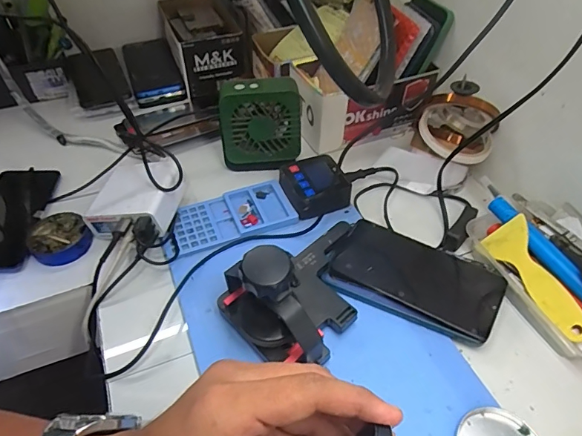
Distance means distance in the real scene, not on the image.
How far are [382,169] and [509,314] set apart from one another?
21.8cm

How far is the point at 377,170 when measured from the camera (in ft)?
1.758

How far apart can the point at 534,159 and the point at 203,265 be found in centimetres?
38.0

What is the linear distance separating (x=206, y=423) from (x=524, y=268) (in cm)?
35.6

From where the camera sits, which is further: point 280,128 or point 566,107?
point 280,128

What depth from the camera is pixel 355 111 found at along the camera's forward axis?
1.835ft

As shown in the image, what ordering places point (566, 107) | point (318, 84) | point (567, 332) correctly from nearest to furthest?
point (567, 332), point (566, 107), point (318, 84)

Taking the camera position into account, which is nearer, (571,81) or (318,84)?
(571,81)

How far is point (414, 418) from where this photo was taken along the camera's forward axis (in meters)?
0.348

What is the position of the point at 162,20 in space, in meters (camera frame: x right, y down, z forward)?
(-0.212, -0.326, 0.705)

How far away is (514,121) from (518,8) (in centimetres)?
14.7

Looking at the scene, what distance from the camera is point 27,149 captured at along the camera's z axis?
2.009ft

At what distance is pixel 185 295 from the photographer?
420 mm

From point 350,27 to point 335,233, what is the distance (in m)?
0.281

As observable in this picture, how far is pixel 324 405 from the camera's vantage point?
20.4 centimetres

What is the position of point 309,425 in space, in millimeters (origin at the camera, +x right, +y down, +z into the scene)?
(10, 116, 240)

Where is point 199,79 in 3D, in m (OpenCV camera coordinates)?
(-0.140, -0.211, 0.651)

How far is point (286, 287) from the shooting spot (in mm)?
320

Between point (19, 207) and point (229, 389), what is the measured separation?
0.813m

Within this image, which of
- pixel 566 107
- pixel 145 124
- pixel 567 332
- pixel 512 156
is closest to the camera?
pixel 567 332

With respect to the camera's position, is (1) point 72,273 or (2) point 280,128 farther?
(2) point 280,128

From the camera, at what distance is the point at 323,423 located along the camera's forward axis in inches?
9.44

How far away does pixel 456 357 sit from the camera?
1.269 feet
